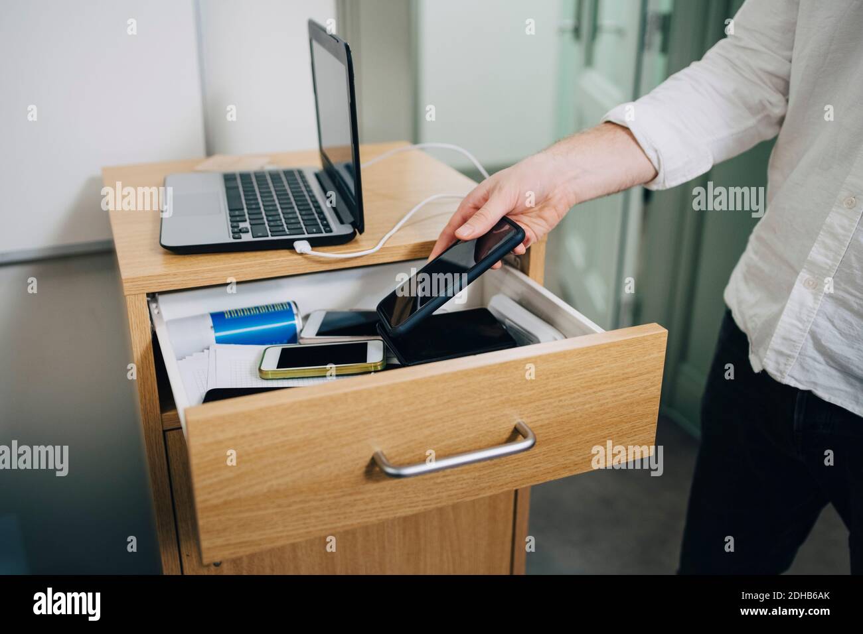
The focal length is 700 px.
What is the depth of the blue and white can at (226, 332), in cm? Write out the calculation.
Edge pixels: (169, 338), (299, 321)
Physical size ≈ 13.8 cm
Apparent size = √((299 - 169)² + (338 - 321)²) = 131 px
Depth = focal length × physical size / apparent size = 700 × 13.8 / 131 = 73.7 cm
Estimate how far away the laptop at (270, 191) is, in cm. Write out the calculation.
Edge pixels: (311, 20), (311, 246)
Physical size ≈ 25.2 cm
Apparent size = 246 - 20 = 226 px
Depth = focal length × physical size / apparent size = 700 × 25.2 / 226 = 78.1 cm
